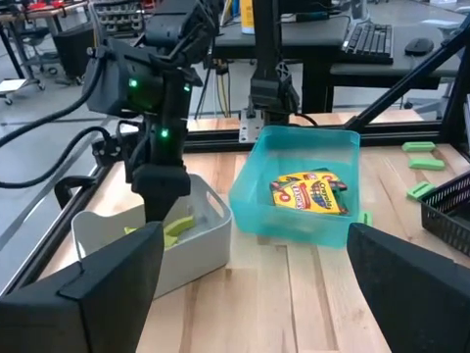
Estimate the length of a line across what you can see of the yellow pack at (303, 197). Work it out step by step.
Physical size ≈ 9.7 cm
Opposite edges: (273, 197), (334, 197)
Size in pixels = 334 - 273 = 61 px
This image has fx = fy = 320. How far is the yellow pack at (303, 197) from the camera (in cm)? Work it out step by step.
Depth = focal length · physical size / size in pixels = 320 · 9.7 / 61 = 50.9 cm
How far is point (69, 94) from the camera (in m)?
3.560
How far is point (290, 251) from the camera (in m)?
0.452
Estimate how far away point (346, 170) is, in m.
0.611
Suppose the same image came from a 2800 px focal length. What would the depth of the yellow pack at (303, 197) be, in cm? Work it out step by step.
Depth = focal length · physical size / size in pixels = 2800 · 9.7 / 61 = 445.2 cm
